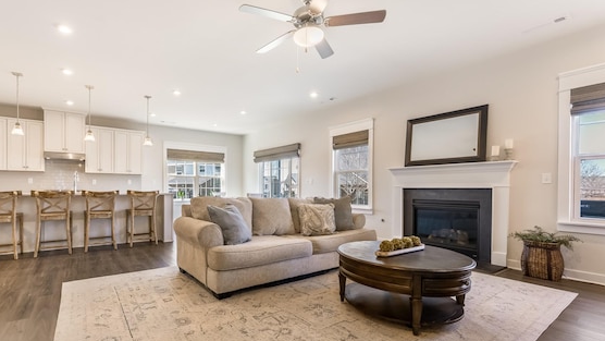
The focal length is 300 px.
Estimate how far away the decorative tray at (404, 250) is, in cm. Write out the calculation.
Endpoints: (375, 254), (425, 247)
Actual size ≈ 40.6 cm
Apparent size = sqrt((425 - 375)^2 + (254 - 247)^2) = 50 px
Distance from the camera = focal length * actual size / apparent size = 300 * 40.6 / 50 = 243.6 cm
